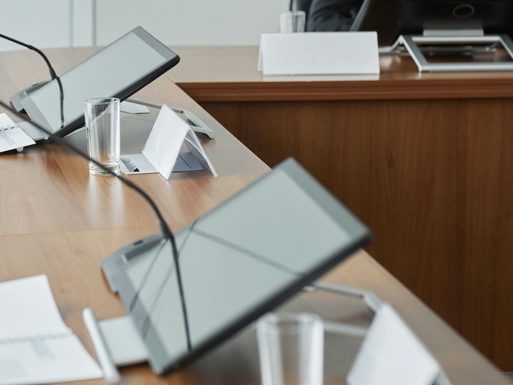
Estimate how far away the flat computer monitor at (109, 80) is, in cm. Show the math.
Endpoints: (36, 122), (162, 44)
Actual size ≈ 32.5 cm
Size in the image = sqrt((162 - 36)^2 + (122 - 44)^2) = 148 px
Focal length ≈ 2050 px
Distance = focal length * actual size / size in the image = 2050 * 32.5 / 148 = 450.2 cm
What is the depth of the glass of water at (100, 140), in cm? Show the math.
Endpoints: (102, 98), (103, 174)
Actual size ≈ 15.9 cm
Size in the image = sqrt((103 - 102)^2 + (174 - 98)^2) = 76 px
Distance = focal length * actual size / size in the image = 2050 * 15.9 / 76 = 428.9 cm
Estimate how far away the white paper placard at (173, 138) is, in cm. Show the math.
Endpoints: (120, 169), (215, 169)
Actual size ≈ 19.8 cm
Size in the image = 215 - 120 = 95 px
Distance = focal length * actual size / size in the image = 2050 * 19.8 / 95 = 427.3 cm
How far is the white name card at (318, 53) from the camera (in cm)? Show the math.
Endpoints: (258, 53), (379, 53)
Actual size ≈ 29.0 cm
Size in the image = 379 - 258 = 121 px
Distance = focal length * actual size / size in the image = 2050 * 29.0 / 121 = 491.3 cm
